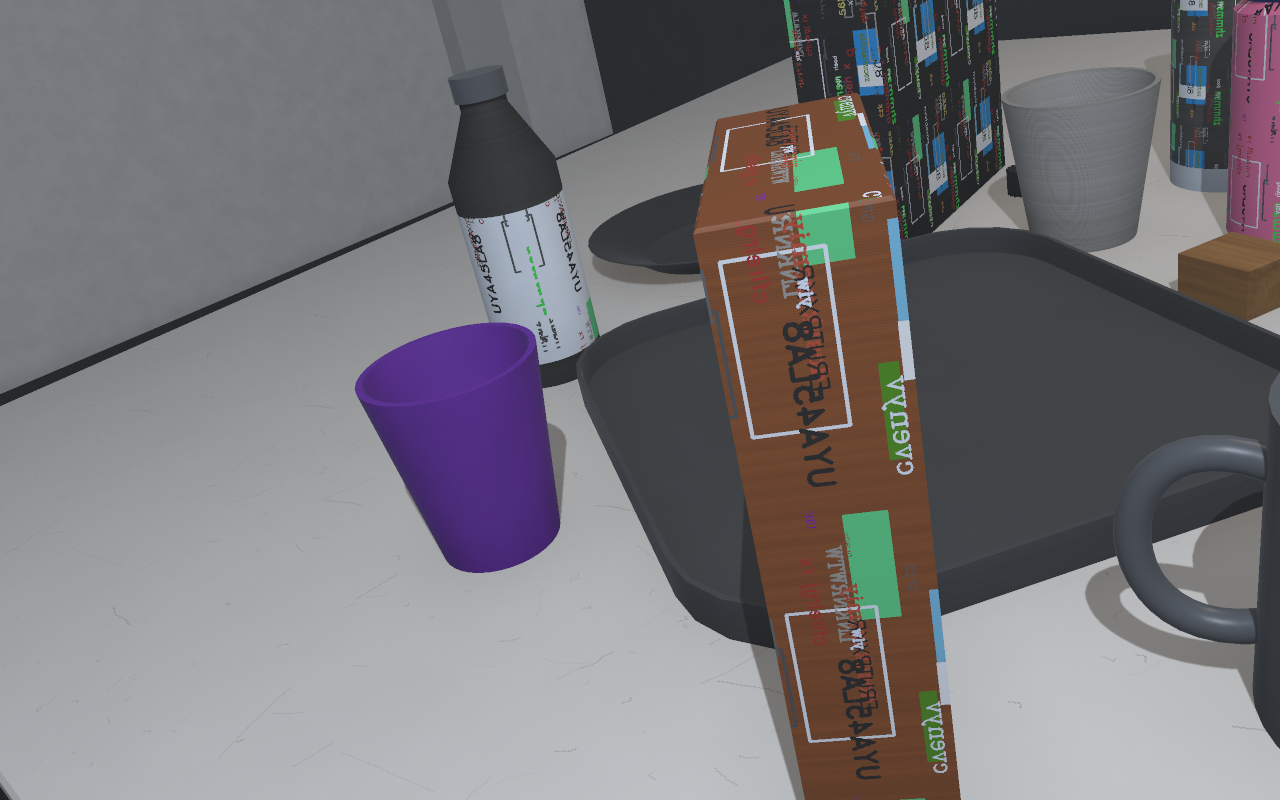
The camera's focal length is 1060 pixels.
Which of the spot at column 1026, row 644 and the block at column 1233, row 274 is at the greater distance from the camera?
the block at column 1233, row 274
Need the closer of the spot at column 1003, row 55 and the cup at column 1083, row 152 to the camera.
the cup at column 1083, row 152
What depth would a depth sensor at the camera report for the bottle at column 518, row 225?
0.567 meters
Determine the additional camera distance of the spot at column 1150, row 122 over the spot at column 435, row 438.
0.173 meters
